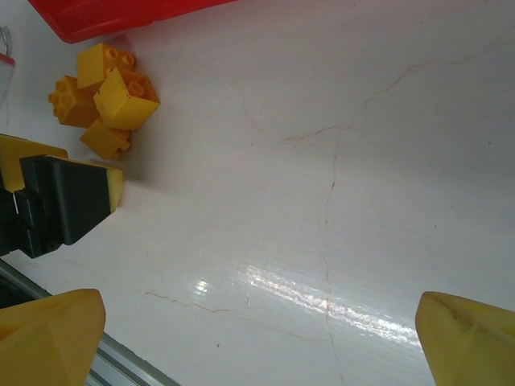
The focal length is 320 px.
Are my fingertips within 170 mm of the red tray at <77, 20>? -> No.
Are my fingertips within 100 mm of the yellow lego at <74, 106>? -> No.
